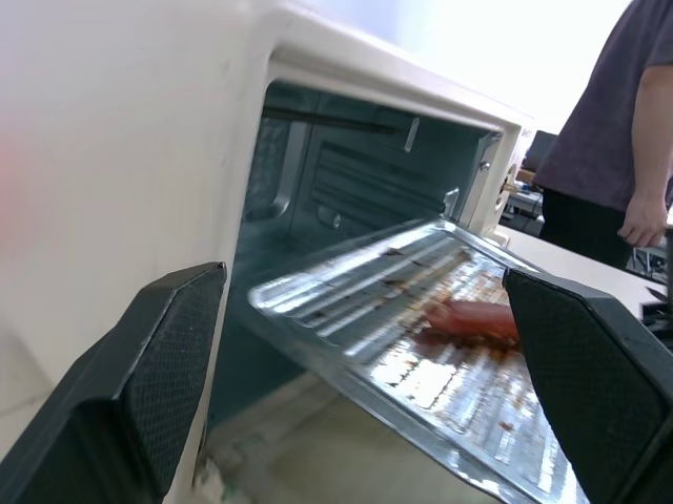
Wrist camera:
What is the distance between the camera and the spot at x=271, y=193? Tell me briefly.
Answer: Around 443 mm.
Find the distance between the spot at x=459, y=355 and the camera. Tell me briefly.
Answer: Close to 212 mm.
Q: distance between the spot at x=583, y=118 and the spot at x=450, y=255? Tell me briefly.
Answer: Somewhere around 894 mm.
